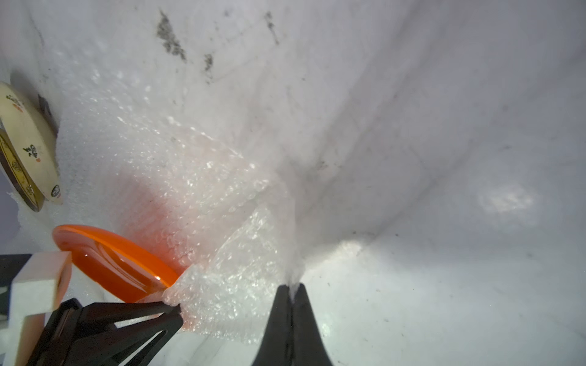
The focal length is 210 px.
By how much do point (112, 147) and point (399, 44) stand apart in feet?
0.739

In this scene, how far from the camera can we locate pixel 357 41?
7.6 cm

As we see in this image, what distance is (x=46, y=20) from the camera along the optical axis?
0.575ft

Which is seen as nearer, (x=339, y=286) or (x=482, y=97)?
(x=482, y=97)

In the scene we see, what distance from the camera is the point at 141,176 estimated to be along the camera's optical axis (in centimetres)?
17.3

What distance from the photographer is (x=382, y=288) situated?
10.4cm

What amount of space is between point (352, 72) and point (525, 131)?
5.7 cm

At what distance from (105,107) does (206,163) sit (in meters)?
0.113

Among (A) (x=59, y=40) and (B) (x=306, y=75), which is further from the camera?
(A) (x=59, y=40)

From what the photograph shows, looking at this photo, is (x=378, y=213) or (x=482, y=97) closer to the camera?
(x=482, y=97)

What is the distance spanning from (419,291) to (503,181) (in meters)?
0.056

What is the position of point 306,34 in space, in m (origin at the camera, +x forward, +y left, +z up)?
(0.084, -0.007, 0.056)

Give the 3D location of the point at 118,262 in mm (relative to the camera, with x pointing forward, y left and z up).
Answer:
(189, 157, -70)

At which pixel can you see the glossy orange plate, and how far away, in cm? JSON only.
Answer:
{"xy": [117, 263], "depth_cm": 19.0}

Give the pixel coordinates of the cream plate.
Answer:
(25, 139)

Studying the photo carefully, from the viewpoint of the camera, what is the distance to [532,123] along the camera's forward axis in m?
0.062

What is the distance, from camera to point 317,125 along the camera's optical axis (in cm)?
9.3

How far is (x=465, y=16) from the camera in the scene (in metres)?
0.061

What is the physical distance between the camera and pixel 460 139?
0.233 ft
